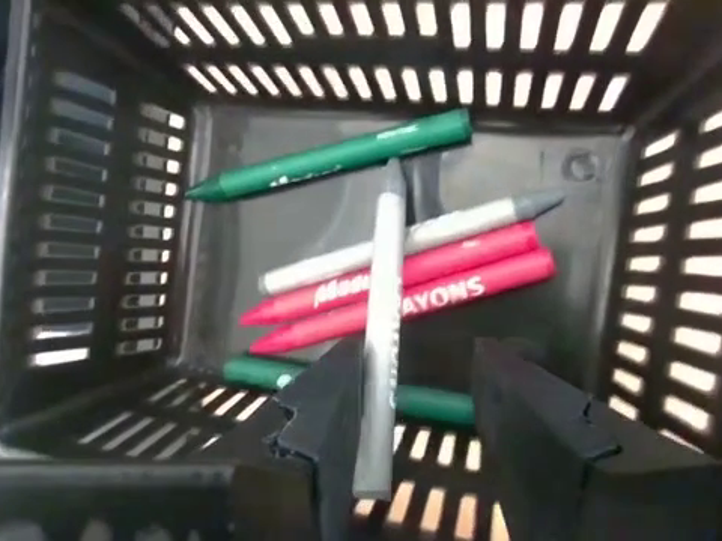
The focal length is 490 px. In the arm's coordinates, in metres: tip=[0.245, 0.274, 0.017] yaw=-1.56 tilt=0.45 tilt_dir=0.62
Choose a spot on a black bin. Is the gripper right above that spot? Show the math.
Black bin: at (94, 226)
Going straight down, the gripper lands at: (440, 340)
Error right in the image ≈ -0.087 m
Error up in the image ≈ 0.031 m
Image right, in the arm's axes = (cos(yaw), sin(yaw)) = (cos(-1.56), sin(-1.56)) = (0.011, -1.000)
Image up, in the arm's axes = (-sin(yaw), cos(yaw)) = (1.000, 0.011)
Move = error right · image right + error up · image up = -0.087 · (0.011, -1.000) + 0.031 · (1.000, 0.011) = (0.030, 0.087) m
Target = tip + move = (0.245, 0.274) + (0.030, 0.087) = (0.275, 0.361) m
Distance to move = √(0.030² + 0.087²) = 0.092 m
Lined up (within 0.02 m)? 0.092 ≥ 0.02, so no
